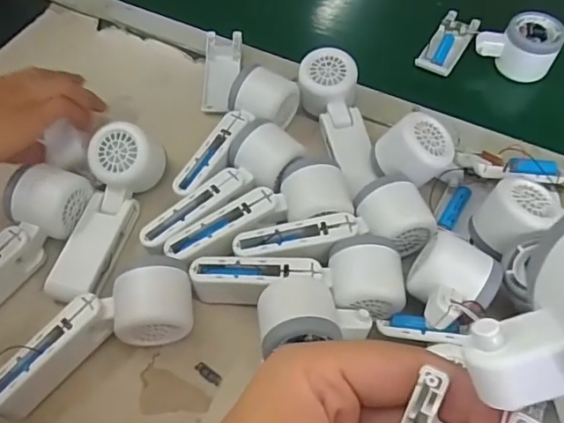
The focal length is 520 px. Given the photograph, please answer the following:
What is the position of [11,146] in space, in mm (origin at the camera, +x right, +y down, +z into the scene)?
(-219, -52, 421)

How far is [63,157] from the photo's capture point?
1.623ft

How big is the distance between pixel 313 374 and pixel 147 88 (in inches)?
18.45

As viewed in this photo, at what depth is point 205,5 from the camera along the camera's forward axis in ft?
5.92

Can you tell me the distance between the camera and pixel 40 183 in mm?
443

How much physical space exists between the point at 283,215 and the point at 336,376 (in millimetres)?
275

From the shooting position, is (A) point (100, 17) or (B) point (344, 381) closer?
(B) point (344, 381)

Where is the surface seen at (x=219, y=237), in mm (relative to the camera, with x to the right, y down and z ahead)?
(-51, 21, 426)

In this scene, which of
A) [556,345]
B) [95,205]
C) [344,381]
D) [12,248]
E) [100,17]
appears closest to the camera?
[556,345]

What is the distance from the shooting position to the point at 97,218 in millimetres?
459

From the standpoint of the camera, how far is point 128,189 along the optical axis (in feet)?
1.55

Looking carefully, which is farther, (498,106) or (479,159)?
(498,106)

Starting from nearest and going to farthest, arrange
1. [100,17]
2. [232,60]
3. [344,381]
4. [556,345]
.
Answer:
[556,345] → [344,381] → [232,60] → [100,17]

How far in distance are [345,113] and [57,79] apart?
10.42 inches

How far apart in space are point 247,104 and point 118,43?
0.20m

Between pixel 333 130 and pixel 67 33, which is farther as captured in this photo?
pixel 67 33

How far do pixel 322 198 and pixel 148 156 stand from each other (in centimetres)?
15.8

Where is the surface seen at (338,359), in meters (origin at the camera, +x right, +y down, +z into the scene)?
(0.020, 0.052, 0.182)

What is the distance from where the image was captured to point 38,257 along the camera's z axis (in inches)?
17.68

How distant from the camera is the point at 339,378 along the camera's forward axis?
180 mm

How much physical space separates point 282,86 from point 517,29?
0.27m

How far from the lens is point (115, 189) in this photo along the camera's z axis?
46.3cm

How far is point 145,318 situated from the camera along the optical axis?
15.13 inches
